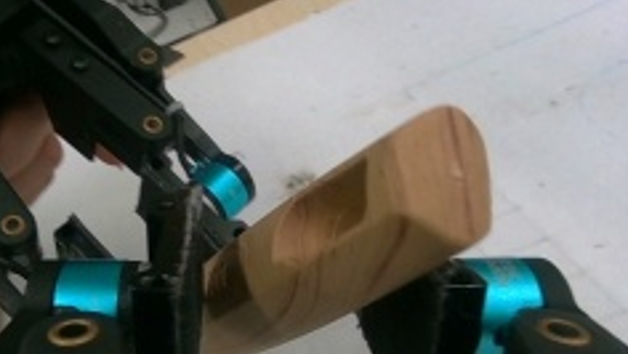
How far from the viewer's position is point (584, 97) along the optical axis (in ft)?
0.985

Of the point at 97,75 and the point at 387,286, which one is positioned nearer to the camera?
the point at 387,286

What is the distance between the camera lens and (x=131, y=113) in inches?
5.78

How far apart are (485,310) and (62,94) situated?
4.96 inches

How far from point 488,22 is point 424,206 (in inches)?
12.91

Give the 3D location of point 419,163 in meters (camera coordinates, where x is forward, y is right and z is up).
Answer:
(0.076, 0.013, 0.002)

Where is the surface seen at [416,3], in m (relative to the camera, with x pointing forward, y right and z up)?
(0.416, 0.067, 0.117)

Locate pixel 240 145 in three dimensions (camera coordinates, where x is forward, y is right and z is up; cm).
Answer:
(33.8, -4.4, 1.8)

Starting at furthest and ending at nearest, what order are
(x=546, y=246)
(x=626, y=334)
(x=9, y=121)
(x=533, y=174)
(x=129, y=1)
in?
(x=129, y=1)
(x=533, y=174)
(x=546, y=246)
(x=626, y=334)
(x=9, y=121)

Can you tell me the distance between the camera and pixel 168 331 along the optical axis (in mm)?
75

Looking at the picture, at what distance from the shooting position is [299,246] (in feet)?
0.271

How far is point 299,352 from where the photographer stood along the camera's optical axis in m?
0.222

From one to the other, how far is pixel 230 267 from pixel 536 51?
28.9 centimetres

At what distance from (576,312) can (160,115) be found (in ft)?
0.349

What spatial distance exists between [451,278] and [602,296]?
0.159m

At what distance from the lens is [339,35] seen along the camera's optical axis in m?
0.410

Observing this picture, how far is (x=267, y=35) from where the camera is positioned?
0.437m

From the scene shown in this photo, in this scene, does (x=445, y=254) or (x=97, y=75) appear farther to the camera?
(x=97, y=75)

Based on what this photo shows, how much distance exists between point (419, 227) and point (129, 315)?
0.130 ft

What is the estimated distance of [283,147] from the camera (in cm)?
32.7

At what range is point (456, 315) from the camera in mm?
80

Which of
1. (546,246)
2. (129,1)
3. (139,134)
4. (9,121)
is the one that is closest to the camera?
(139,134)

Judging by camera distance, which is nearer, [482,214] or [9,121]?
[482,214]
